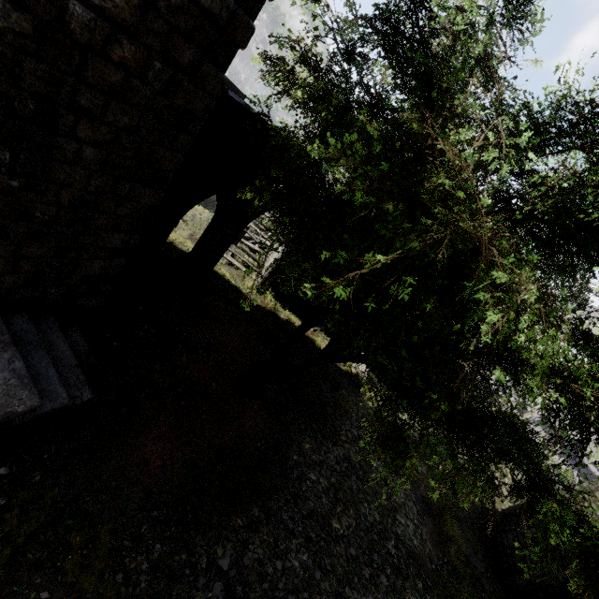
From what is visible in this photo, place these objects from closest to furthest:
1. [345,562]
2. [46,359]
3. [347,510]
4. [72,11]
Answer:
[72,11] → [46,359] → [345,562] → [347,510]

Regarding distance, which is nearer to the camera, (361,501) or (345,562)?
(345,562)

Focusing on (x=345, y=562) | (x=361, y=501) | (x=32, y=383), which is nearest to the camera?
(x=32, y=383)

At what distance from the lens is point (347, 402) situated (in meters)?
13.3

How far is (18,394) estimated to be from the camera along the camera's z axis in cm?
489

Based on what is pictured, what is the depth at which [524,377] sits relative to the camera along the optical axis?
12.8 feet

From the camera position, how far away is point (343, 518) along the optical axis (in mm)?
8508

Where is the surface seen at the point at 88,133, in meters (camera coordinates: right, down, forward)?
(-3.22, -2.53, 4.56)

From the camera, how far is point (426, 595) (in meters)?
8.30

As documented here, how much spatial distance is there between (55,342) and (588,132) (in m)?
10.5

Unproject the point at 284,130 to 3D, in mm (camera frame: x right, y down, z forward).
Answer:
(-302, -3298, 5848)

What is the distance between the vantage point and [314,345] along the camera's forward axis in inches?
593

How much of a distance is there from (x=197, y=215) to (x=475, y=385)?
58.0 feet

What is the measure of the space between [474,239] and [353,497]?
9269 mm

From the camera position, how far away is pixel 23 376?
5105mm

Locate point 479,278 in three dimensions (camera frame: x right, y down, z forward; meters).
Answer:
(1.67, -0.20, 2.77)

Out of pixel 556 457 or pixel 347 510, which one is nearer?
pixel 347 510

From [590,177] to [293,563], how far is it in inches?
348

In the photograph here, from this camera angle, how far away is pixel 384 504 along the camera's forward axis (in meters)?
9.85

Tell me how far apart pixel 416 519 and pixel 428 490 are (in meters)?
2.28

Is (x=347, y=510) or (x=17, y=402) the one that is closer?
(x=17, y=402)

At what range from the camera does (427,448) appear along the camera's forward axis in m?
4.51

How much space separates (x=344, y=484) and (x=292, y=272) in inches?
374
